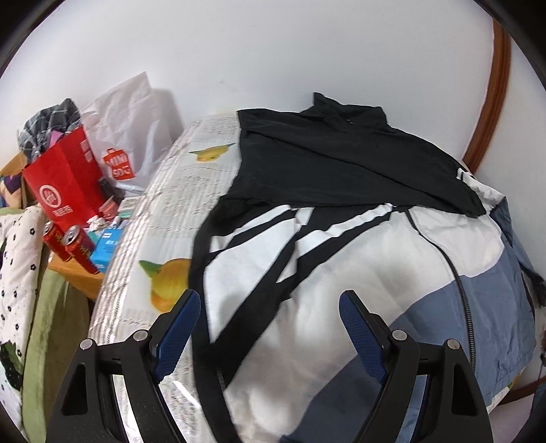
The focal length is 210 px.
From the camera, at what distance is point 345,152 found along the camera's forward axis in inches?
14.27

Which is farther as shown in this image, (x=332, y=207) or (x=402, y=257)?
(x=332, y=207)

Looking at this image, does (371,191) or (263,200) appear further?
(371,191)

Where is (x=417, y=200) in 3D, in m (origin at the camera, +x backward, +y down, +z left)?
(-0.290, -0.061, -0.247)

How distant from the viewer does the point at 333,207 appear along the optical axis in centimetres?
26.5

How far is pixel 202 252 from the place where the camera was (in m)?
0.185

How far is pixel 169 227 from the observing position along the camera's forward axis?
9.32 inches

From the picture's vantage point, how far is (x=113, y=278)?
18.7cm

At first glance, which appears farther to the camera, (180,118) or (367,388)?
(180,118)

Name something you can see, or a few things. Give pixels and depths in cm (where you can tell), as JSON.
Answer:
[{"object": "white plastic bag", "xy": [126, 136], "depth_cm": 37.0}, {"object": "fruit-print sheet", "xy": [160, 218], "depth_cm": 24.6}, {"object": "red bag", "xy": [64, 183]}, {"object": "large jacket", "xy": [341, 272], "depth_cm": 20.0}]

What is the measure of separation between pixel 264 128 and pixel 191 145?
0.480 feet

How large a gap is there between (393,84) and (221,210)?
22.62 inches

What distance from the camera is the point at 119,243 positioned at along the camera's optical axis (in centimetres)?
21.9

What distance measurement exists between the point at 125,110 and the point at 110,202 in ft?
0.849

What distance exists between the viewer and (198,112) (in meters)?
0.471

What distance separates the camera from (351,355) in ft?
0.477

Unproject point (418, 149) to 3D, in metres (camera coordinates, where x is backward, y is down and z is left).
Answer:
(-0.427, -0.234, -0.395)

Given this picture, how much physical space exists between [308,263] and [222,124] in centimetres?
39.8
